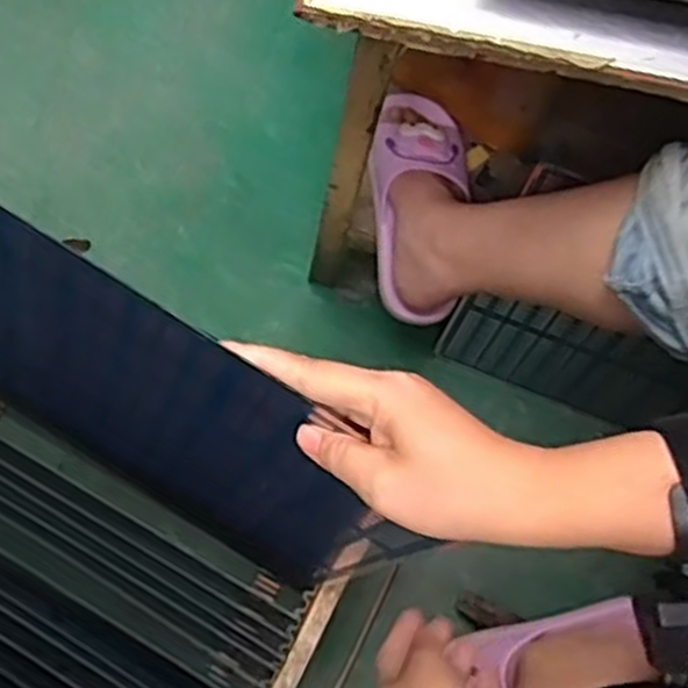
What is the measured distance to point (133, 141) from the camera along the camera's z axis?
107.1 centimetres

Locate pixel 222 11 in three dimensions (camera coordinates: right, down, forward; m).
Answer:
(-0.173, -0.475, 1.164)

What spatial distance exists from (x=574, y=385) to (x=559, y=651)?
321mm

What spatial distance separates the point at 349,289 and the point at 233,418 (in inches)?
22.44

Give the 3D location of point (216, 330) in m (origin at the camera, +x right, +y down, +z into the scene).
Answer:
(-0.150, -0.017, 0.986)

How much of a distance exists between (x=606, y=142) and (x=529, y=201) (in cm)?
27.2

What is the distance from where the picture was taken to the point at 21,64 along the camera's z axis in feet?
3.547

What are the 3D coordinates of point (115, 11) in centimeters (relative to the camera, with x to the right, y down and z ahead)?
(-32.5, -47.5, 114.8)

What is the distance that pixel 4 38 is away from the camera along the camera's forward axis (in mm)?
1090

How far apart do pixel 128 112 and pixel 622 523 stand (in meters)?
0.904

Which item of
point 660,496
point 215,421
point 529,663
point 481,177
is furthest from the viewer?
point 481,177

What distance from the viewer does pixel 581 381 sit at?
97.5 centimetres

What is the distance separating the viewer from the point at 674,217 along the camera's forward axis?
0.555 metres

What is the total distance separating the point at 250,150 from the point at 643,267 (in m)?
0.642

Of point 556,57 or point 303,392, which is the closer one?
point 303,392

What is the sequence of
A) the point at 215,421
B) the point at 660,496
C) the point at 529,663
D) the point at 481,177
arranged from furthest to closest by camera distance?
the point at 481,177 → the point at 529,663 → the point at 215,421 → the point at 660,496

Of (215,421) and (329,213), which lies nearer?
(215,421)

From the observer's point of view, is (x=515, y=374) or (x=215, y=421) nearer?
(x=215, y=421)

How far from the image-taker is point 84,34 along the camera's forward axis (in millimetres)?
1127

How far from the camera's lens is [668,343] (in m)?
0.597

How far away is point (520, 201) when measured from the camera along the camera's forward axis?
71.1 cm

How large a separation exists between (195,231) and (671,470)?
763 millimetres

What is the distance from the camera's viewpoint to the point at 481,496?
37.6 centimetres
